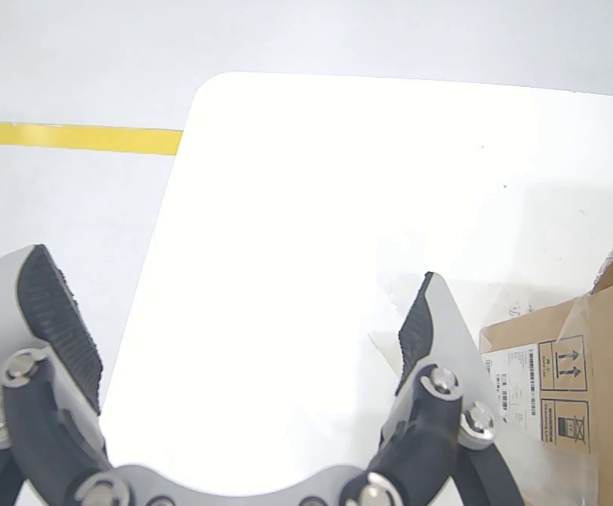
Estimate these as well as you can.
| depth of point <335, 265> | 0.412 m |
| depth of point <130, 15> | 1.374 m |
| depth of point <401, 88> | 0.487 m |
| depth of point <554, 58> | 1.294 m |
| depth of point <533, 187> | 0.442 m |
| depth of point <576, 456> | 0.213 m |
